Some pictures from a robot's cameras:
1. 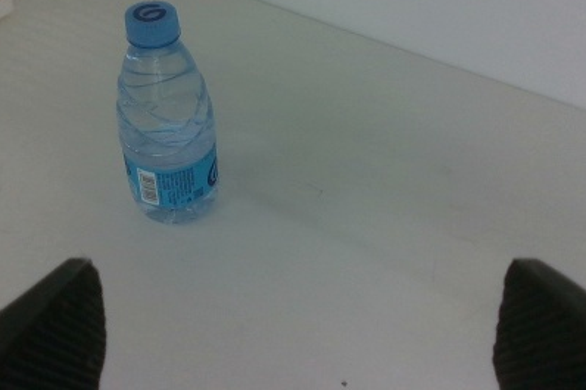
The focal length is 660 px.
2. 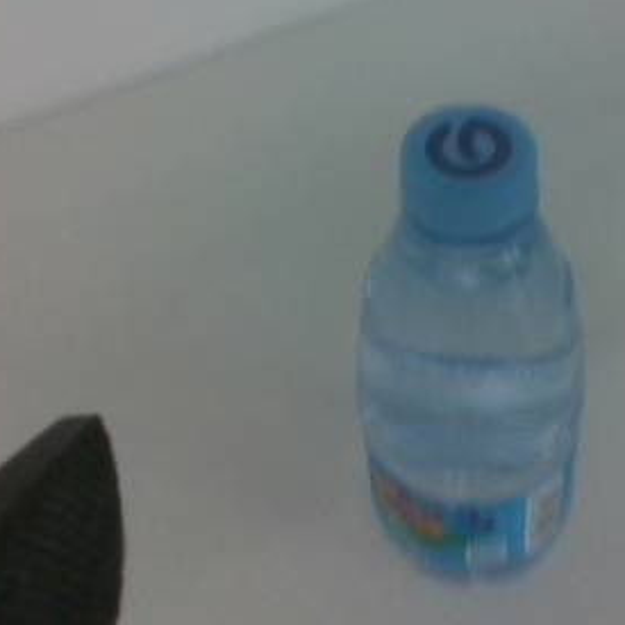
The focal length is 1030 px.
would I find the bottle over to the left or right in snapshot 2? Right.
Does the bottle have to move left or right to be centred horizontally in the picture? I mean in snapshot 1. Right.
